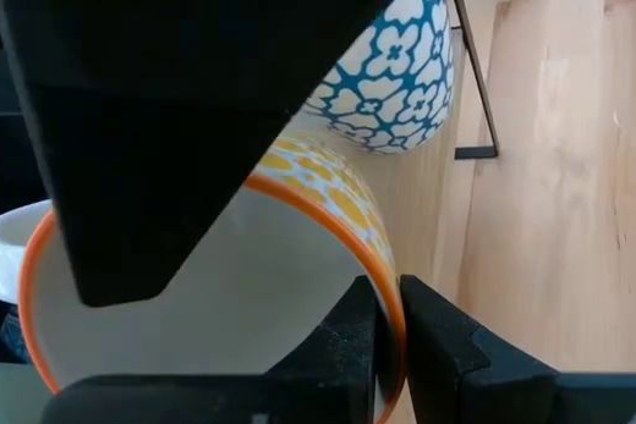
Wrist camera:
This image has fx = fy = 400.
What's the forward offset of the blue-flowered mug seen at (378, 102) from the fingertips along the tool axis in cm? Answer: 7 centimetres
What left-right and up-down translation of the end effector aligns it with the blue-flowered mug seen at (378, 102), leaving depth alone in cm? Answer: left: 0 centimetres, up: 5 centimetres
